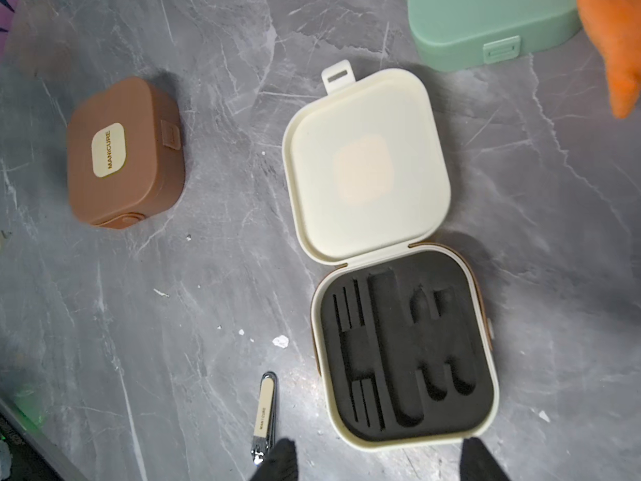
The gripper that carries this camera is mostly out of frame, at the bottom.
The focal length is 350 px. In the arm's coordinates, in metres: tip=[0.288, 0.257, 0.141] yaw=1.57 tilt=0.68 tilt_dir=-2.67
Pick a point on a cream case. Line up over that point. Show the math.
Cream case: pixel (405, 343)
Spot straight below the gripper: (431, 380)
Error right in the picture ≈ -0.016 m
Error up in the picture ≈ 0.020 m
Picture right, in the arm's axes = (cos(yaw), sin(yaw)) = (cos(1.57), sin(1.57)) = (0.001, 1.000)
Picture up, in the arm's axes = (-sin(yaw), cos(yaw)) = (-1.000, 0.001)
Move = error right · picture right + error up · picture up = -0.016 · (0.001, 1.000) + 0.020 · (-1.000, 0.001) = (-0.020, -0.016) m
New position = tip + move = (0.288, 0.257) + (-0.020, -0.016) = (0.268, 0.241) m
Distance to move = √((-0.020)² + (-0.016)²) = 0.026 m
Already lined up (within 0.02 m)? 0.026 ≥ 0.02, so no
